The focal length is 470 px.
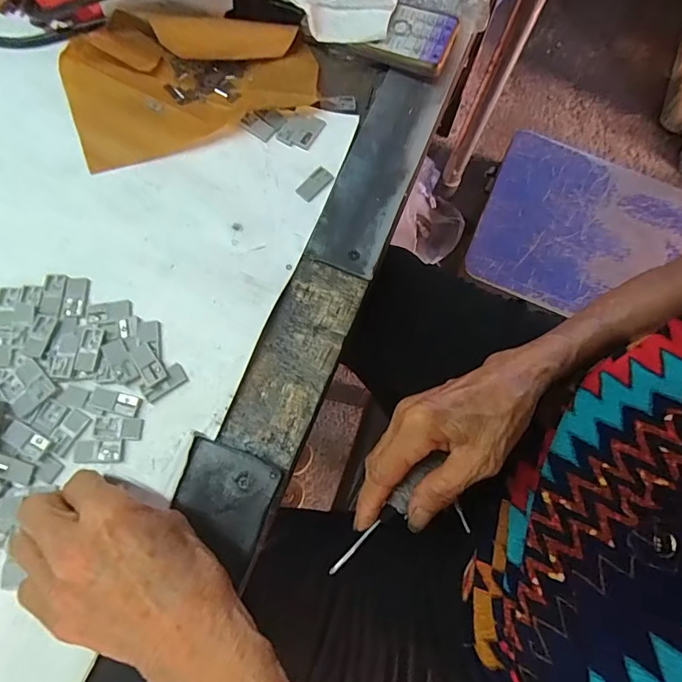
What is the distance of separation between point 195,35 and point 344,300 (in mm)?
250

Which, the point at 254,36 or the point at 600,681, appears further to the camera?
the point at 254,36

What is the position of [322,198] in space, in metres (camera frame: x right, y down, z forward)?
(-0.014, -0.106, 0.348)

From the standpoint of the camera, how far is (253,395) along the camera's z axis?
0.303 meters

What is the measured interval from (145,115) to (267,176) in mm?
108

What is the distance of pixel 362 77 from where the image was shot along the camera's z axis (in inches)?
15.83

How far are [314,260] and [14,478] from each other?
9.01 inches

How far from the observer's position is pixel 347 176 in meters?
0.354

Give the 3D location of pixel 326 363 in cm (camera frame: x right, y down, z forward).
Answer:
(-1.0, 1.5, 31.2)

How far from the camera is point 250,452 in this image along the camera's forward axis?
29.0 centimetres

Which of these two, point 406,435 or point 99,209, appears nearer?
point 406,435

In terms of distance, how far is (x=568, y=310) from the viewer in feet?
3.083

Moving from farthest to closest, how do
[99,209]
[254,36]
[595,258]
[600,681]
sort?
1. [595,258]
2. [254,36]
3. [99,209]
4. [600,681]

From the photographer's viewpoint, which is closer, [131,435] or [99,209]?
[131,435]

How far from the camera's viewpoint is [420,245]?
1098mm

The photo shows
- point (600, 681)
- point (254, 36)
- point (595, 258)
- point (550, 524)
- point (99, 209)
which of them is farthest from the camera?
point (595, 258)

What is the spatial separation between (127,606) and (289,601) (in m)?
0.170

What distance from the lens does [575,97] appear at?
1.313 meters

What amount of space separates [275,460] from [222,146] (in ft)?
0.791

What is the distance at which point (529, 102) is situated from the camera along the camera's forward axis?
4.137ft

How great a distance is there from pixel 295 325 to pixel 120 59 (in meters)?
0.265

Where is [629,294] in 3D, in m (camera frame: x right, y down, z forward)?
(0.202, -0.033, 0.327)

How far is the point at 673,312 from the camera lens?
317 mm
